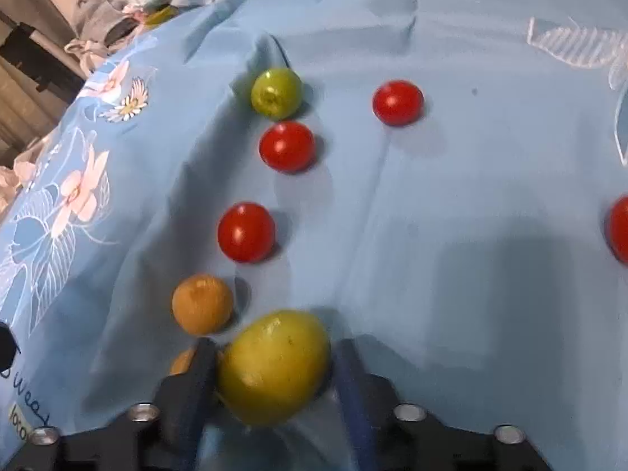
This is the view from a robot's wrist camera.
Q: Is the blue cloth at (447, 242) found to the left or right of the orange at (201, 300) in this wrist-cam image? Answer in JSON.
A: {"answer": "right"}
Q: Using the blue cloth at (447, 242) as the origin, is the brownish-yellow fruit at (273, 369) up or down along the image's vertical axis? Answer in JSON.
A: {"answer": "down"}
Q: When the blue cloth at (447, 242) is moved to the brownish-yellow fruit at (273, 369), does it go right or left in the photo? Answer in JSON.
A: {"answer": "left"}
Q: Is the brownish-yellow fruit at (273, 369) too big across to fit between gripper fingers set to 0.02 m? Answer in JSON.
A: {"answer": true}
